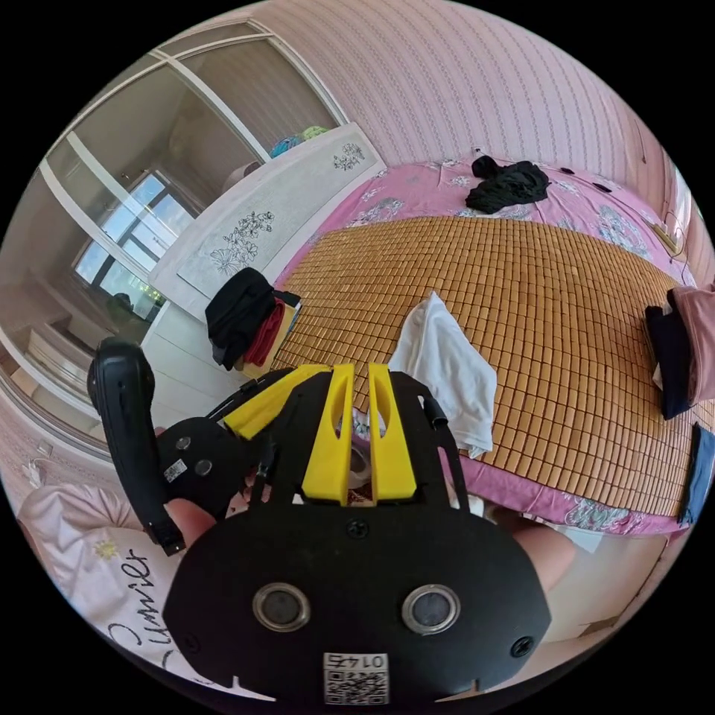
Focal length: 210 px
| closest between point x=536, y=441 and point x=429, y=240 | point x=536, y=441 |
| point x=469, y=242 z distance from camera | 55 centimetres |
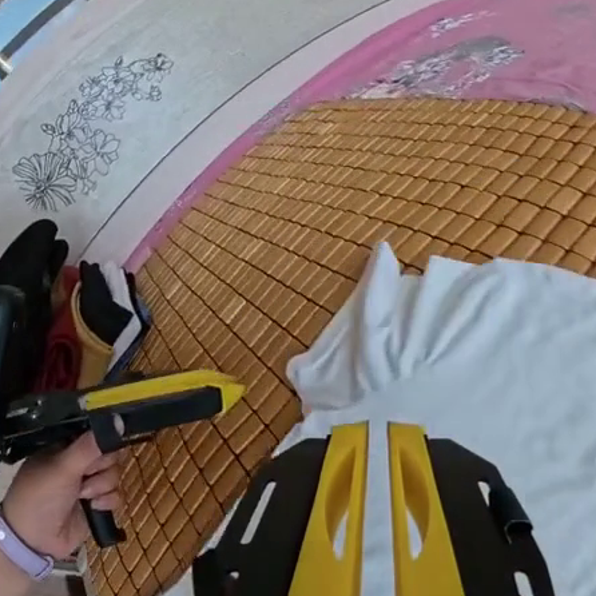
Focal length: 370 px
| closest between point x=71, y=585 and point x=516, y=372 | point x=516, y=372 |
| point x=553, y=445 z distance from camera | 17 centimetres |
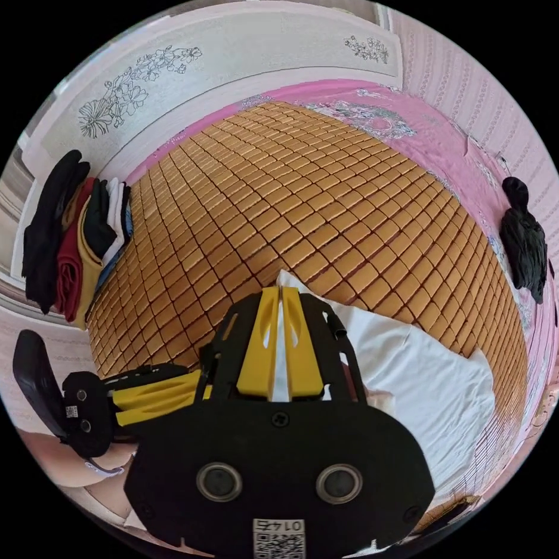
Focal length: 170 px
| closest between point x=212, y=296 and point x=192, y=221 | point x=212, y=296 |
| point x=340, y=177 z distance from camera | 22 centimetres |
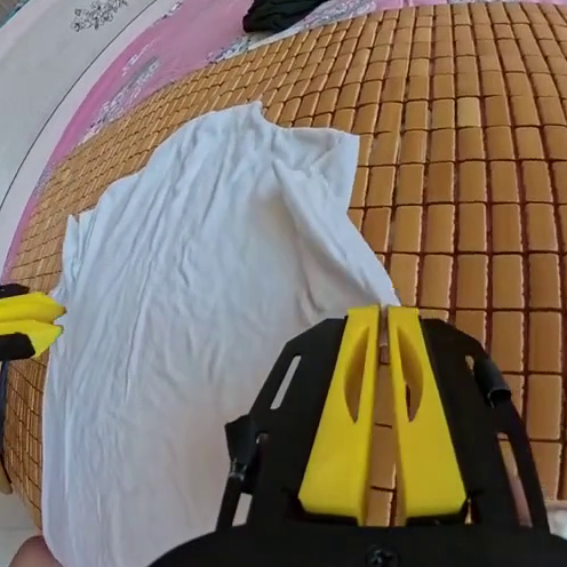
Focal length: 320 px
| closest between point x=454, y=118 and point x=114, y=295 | point x=454, y=118 |
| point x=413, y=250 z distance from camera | 20 centimetres |
